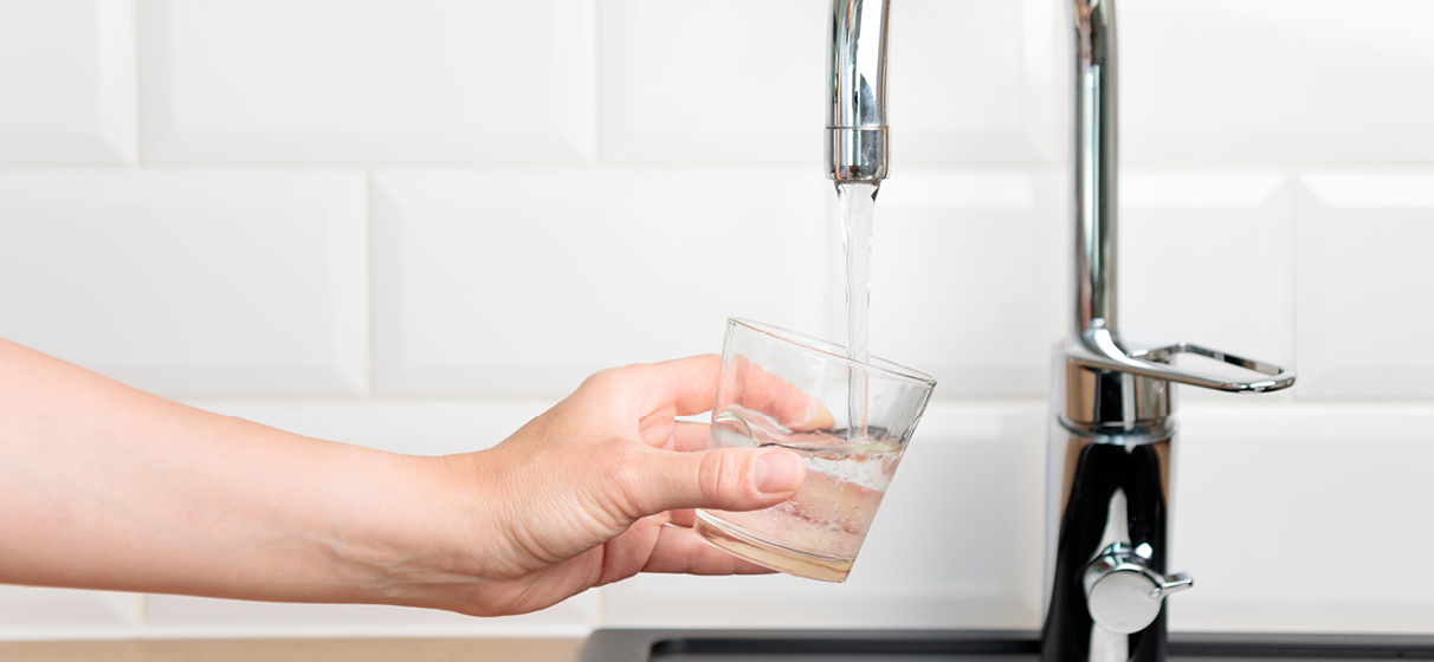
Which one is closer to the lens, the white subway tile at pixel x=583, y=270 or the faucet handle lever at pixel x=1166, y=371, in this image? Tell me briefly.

The faucet handle lever, it seems.

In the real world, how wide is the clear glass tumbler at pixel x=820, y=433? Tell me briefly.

I'd estimate 8.5 cm.

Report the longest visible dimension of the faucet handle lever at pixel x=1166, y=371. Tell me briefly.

It's 8.6 cm long.

